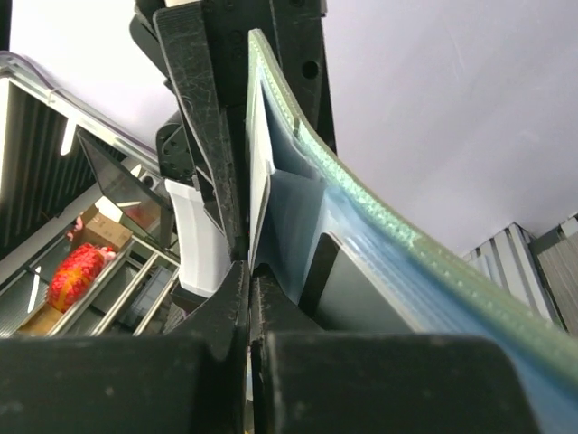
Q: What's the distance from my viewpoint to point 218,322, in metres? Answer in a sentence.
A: In camera coordinates, point 218,322 has a depth of 0.085 metres.
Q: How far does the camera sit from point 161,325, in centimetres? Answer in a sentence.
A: The range from the camera to point 161,325 is 398.2 centimetres.
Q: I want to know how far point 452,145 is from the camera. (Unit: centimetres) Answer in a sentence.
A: Measured from the camera, point 452,145 is 62.7 centimetres away.
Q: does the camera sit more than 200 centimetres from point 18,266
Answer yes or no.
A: Yes
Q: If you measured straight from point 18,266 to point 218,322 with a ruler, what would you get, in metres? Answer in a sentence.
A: Point 218,322 lies at a distance from point 18,266 of about 4.614 metres.
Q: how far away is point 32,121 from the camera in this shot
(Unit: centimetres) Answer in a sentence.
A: From the lens, point 32,121 is about 298.8 centimetres away.
